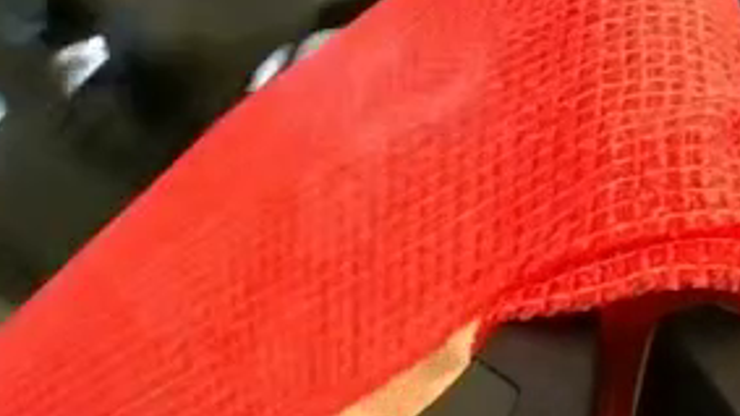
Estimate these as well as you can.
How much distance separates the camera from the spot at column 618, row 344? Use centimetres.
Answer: 9.0 centimetres
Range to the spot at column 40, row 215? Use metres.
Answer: 0.297 metres
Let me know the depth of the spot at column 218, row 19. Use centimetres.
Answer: 27.0 centimetres
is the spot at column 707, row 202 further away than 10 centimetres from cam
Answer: No
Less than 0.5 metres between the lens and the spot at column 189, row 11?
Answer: Yes
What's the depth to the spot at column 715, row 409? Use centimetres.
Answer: 6.5 centimetres
